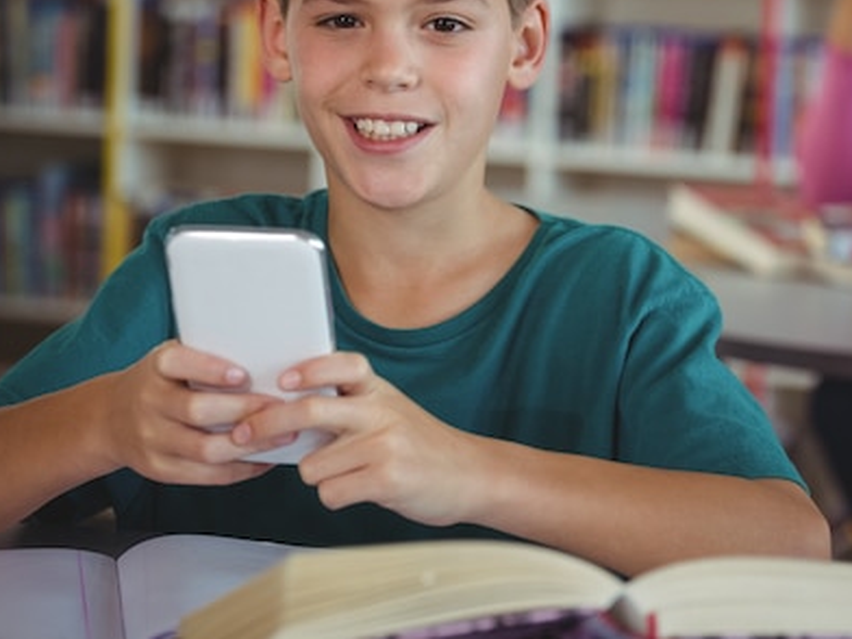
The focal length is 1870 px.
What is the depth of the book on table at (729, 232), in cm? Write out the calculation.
Edges: (667, 212), (804, 218)
Actual size: about 17.7 cm
Size in the image = sqrt((804 - 667)^2 + (218 - 212)^2) = 137 px
Depth = focal length * actual size / size in the image = 1870 * 17.7 / 137 = 241.6 cm
